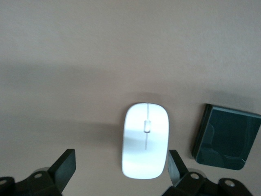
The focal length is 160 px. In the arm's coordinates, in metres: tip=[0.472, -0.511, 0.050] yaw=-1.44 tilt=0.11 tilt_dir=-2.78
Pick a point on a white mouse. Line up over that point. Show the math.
White mouse: at (145, 141)
Where the gripper would land: (122, 144)
Offset right in the image ≈ 0.029 m
Offset up in the image ≈ 0.004 m
Image right, in the arm's axes = (cos(yaw), sin(yaw)) = (cos(-1.44), sin(-1.44)) = (0.130, -0.991)
Image up, in the arm's axes = (-sin(yaw), cos(yaw)) = (0.991, 0.130)
Move = offset right × image right + offset up × image up = 0.029 × (0.130, -0.991) + 0.004 × (0.991, 0.130) = (0.008, -0.028) m
Target = tip + move = (0.472, -0.511) + (0.008, -0.028) = (0.480, -0.539) m
Distance to move = √(0.008² + (-0.028)²) = 0.029 m
Already lined up (within 0.02 m)? 0.029 ≥ 0.02, so no
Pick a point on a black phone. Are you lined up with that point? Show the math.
Black phone: at (226, 137)
Where the gripper would land: (122, 144)
Offset right in the image ≈ 0.139 m
Offset up in the image ≈ 0.001 m
Image right, in the arm's axes = (cos(yaw), sin(yaw)) = (cos(-1.44), sin(-1.44)) = (0.130, -0.991)
Image up, in the arm's axes = (-sin(yaw), cos(yaw)) = (0.991, 0.130)
Move = offset right × image right + offset up × image up = 0.139 × (0.130, -0.991) + 0.001 × (0.991, 0.130) = (0.019, -0.138) m
Target = tip + move = (0.472, -0.511) + (0.019, -0.138) = (0.491, -0.649) m
Distance to move = √(0.019² + (-0.138)²) = 0.139 m
Lined up (within 0.02 m)? 0.139 ≥ 0.02, so no
